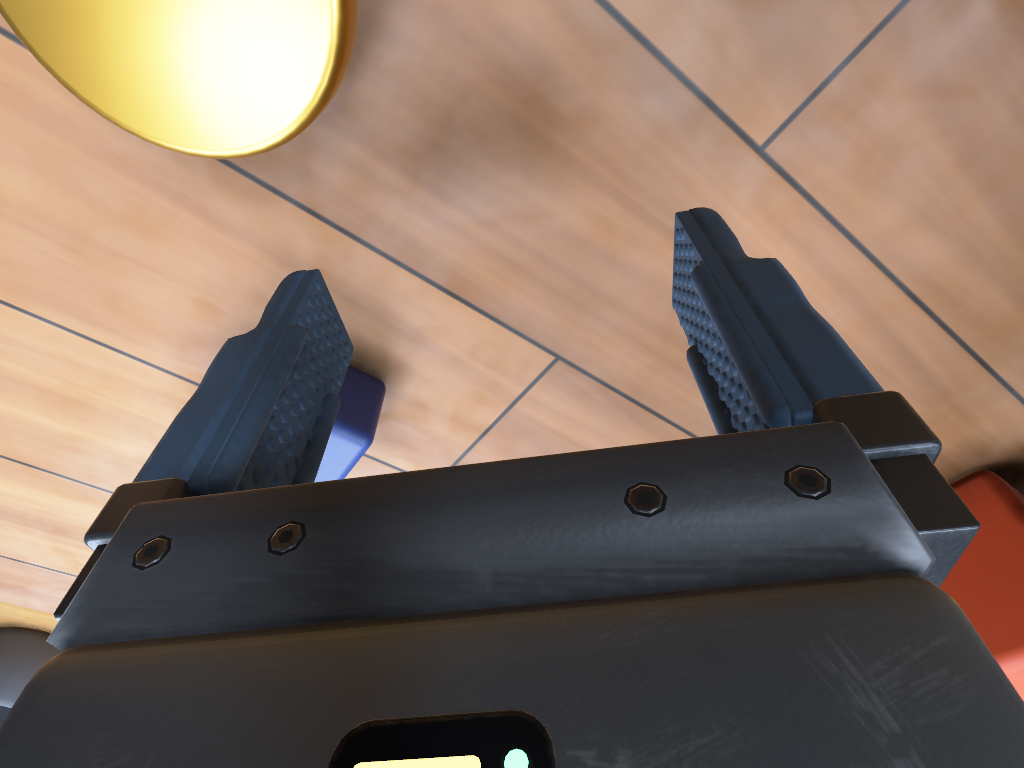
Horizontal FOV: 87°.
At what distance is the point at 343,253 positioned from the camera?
0.229m

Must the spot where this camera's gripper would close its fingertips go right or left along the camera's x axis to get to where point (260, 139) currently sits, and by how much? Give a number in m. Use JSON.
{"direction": "left", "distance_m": 0.071}

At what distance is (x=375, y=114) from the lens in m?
0.194

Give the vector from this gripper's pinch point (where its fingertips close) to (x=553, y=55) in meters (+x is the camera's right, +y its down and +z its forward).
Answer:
(0.017, -0.083, 0.031)

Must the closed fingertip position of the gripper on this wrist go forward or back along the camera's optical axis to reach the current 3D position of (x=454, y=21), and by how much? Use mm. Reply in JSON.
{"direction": "forward", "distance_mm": 25}

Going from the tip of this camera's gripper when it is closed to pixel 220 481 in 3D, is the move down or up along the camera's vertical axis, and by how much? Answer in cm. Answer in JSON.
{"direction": "down", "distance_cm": 4.4}

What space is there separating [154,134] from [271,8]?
0.172 feet

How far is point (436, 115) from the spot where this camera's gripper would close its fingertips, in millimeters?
85

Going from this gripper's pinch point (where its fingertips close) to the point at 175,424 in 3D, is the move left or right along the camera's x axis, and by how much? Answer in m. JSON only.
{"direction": "left", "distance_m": 0.061}

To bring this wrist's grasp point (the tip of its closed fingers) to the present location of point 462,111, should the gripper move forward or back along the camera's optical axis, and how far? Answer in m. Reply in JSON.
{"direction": "forward", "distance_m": 0.042}

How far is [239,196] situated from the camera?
21.2 cm

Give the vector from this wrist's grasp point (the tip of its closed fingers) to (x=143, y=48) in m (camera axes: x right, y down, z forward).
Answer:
(-0.095, -0.062, -0.007)

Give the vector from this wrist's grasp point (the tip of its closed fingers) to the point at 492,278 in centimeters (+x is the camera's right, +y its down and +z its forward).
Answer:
(-0.5, -1.9, 8.6)

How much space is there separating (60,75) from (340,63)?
0.250 feet

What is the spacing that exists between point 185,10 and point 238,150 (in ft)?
0.114

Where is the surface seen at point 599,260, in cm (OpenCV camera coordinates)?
(3.8, -5.3, 23.2)

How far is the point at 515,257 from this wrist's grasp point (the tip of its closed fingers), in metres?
0.084

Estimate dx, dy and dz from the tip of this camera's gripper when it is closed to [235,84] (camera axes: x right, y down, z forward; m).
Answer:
(-0.073, -0.055, -0.002)

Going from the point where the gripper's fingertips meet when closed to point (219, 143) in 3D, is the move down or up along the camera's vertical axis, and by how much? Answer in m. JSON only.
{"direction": "up", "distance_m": 0.044}

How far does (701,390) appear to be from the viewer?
0.122m
